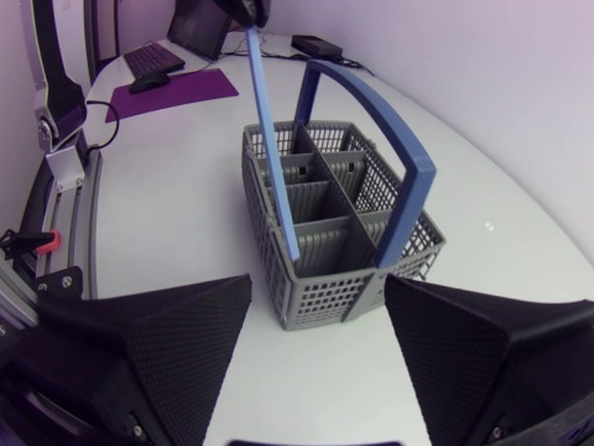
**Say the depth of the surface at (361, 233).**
24.1 cm

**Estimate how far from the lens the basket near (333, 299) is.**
23.5 cm

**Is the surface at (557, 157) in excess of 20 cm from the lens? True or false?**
true

